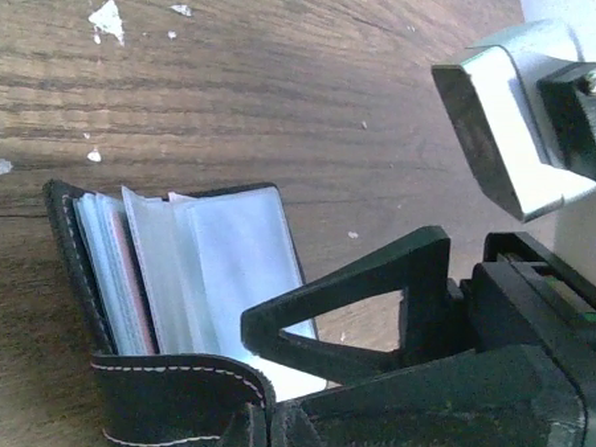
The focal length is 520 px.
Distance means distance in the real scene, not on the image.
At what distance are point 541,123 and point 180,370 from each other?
9.6 cm

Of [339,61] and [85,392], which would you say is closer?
[85,392]

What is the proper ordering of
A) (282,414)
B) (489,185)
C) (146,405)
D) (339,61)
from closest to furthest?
(282,414)
(146,405)
(489,185)
(339,61)

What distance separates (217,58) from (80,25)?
69 mm

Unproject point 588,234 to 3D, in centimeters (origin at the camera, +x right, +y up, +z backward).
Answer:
(7.7, -0.3, -14.1)

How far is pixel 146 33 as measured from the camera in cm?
21.8

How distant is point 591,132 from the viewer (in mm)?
108

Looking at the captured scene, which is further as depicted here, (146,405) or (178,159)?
(178,159)

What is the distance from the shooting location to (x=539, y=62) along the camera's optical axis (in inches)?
4.54

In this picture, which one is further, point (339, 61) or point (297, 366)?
point (339, 61)

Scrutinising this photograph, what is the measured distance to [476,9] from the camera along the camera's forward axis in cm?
54.7

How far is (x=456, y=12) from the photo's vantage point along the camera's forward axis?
50.3 cm

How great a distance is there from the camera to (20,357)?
0.15 metres

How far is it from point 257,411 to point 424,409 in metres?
0.04

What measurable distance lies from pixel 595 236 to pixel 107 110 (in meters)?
0.17

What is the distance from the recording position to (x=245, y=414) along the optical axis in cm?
8.5

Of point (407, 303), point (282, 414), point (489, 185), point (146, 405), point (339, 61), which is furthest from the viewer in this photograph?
point (339, 61)

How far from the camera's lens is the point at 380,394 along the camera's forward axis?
111mm

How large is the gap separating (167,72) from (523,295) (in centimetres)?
16.6

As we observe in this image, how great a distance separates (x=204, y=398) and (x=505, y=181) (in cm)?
8.5

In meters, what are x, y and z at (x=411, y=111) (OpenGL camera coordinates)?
(0.082, 0.081, -0.390)

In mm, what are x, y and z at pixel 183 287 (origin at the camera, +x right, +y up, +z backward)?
(-40, -22, -177)

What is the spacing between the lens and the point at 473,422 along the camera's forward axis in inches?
3.88
